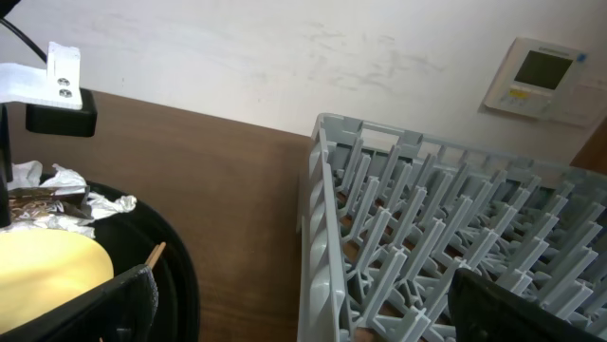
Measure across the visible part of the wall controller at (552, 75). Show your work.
True span ≈ 13.0 cm
Edge pixels: (542, 118), (559, 45)
Span in pixels = √((559 − 542)² + (118 − 45)²) = 75 px
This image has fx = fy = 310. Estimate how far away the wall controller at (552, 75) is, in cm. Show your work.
Distance from the camera = focal length × true span ÷ span in pixels = 310 × 13.0 ÷ 75 = 53.7 cm
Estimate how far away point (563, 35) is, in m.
0.516
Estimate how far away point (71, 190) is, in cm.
30.7
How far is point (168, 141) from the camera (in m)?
0.493
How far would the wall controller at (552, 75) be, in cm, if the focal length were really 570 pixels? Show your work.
Distance from the camera = focal length × true span ÷ span in pixels = 570 × 13.0 ÷ 75 = 98.8 cm
